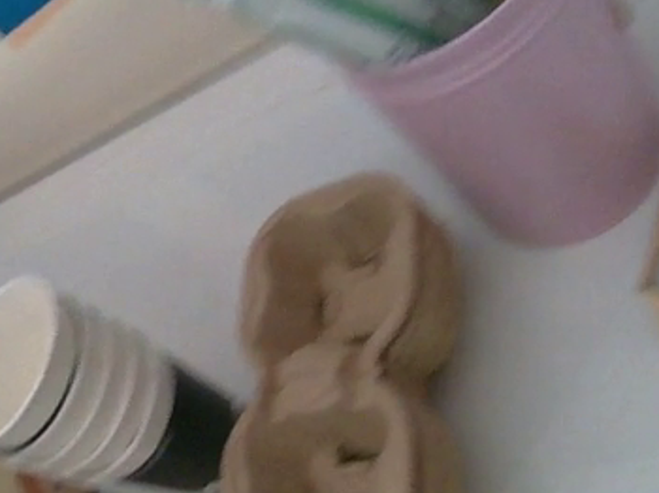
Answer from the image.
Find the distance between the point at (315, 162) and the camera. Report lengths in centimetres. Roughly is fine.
about 54 cm

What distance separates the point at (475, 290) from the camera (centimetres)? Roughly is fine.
about 42 cm

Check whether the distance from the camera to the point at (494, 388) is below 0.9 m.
yep

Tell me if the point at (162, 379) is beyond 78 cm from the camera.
nope

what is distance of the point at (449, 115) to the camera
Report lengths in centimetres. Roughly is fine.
about 32 cm

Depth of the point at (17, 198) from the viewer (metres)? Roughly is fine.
about 0.80 m

